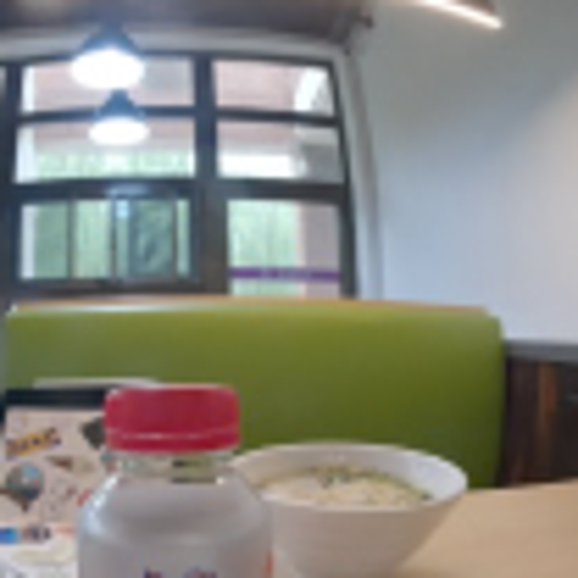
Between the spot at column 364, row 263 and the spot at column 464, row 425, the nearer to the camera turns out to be the spot at column 464, row 425.
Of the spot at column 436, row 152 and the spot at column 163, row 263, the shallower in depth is the spot at column 436, row 152.
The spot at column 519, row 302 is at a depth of 1.63 meters.
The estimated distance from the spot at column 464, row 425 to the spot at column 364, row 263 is 2.06 meters.
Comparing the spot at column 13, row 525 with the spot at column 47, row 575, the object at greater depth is the spot at column 13, row 525.
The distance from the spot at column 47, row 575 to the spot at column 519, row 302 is 1.70 meters.
